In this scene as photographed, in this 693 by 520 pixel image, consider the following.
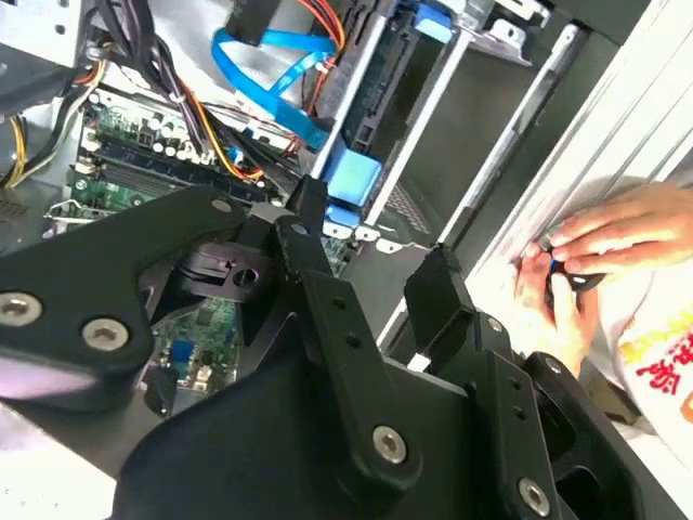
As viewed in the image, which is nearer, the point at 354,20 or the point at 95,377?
the point at 95,377

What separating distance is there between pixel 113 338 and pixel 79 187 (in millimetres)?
336

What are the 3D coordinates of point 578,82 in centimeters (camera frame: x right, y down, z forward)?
(11.0, -8.2, 20.0)

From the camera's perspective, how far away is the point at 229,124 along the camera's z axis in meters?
0.298

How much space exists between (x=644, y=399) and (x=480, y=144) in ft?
1.922

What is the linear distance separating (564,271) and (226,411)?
17.79 inches

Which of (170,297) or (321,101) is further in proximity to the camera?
(321,101)

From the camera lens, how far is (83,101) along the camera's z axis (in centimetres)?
30.3

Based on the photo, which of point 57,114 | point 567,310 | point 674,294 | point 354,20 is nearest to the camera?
point 354,20

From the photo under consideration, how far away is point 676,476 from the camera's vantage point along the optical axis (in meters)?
0.570

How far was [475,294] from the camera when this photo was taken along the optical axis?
0.496 meters

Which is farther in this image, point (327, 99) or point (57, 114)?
point (57, 114)

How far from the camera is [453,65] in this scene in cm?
20.6

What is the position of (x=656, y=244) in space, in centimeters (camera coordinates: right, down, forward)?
(29.6, -1.3, 40.3)

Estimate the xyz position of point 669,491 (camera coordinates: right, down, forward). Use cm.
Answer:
(43.7, 31.3, 57.1)

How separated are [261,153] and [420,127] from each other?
12.3 cm

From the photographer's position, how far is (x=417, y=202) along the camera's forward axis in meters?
0.325

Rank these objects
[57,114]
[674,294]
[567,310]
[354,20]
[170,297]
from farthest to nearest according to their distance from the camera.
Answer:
[674,294]
[567,310]
[57,114]
[354,20]
[170,297]

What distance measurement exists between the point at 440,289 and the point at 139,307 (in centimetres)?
9.1

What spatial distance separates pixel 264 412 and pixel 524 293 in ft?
1.438

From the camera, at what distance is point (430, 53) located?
0.202m

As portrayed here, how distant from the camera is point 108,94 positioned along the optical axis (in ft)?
1.023

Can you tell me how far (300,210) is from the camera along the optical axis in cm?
13.2
